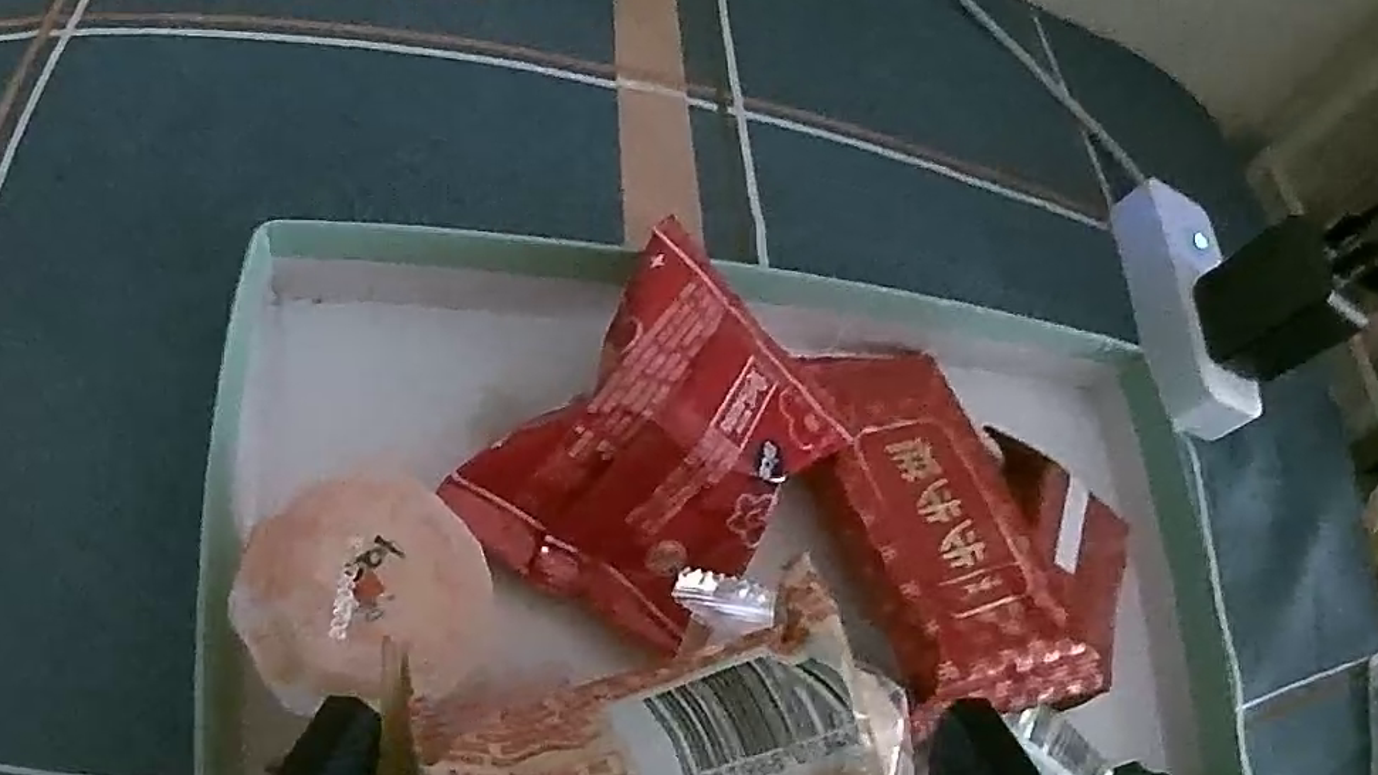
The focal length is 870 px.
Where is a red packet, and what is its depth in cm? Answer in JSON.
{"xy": [659, 476], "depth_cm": 19.2}
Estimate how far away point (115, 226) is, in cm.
20.2
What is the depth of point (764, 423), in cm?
20.2
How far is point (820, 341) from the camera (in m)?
0.258
